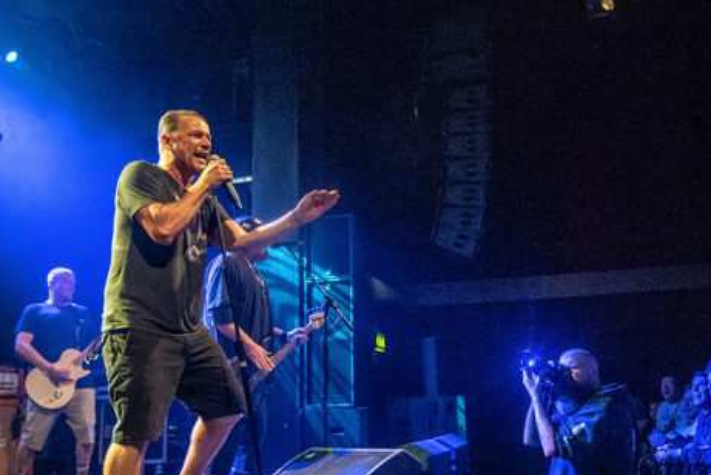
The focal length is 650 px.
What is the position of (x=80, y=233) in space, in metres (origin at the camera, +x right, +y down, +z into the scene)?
(-3.48, -0.01, 8.93)

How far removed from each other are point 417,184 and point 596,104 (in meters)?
2.36

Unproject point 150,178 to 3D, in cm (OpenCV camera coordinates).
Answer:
(-71, -20, 244)

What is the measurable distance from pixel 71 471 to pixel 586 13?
7.79 m

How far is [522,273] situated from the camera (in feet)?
26.8

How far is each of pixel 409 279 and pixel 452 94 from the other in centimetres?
236

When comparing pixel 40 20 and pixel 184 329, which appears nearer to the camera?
pixel 184 329

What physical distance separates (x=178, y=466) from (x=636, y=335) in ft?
19.7

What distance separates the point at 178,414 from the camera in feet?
22.8

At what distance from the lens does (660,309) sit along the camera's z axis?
27.2 ft

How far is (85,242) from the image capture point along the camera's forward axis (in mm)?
8944

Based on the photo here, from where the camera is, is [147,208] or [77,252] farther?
[77,252]

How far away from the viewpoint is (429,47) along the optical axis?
784 centimetres

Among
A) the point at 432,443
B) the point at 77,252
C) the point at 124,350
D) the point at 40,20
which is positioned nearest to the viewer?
the point at 124,350

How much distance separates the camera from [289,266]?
20.8 feet

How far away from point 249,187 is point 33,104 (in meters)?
2.75

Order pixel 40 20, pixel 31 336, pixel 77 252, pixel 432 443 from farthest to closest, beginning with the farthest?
pixel 77 252 > pixel 40 20 > pixel 31 336 > pixel 432 443

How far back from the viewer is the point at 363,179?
753 cm

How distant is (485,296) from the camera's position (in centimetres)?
829

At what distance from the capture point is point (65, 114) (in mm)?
8700

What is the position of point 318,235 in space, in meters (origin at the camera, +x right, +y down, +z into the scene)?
(-0.32, 0.00, 6.61)

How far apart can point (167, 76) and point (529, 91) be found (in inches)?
183

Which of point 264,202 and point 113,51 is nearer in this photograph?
point 264,202
